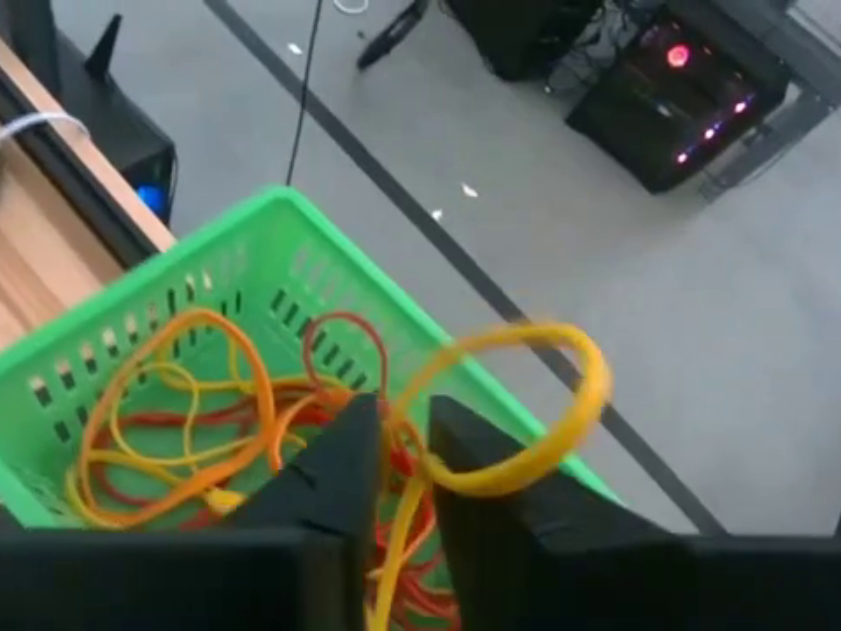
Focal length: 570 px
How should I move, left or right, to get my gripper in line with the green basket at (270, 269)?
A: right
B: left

B

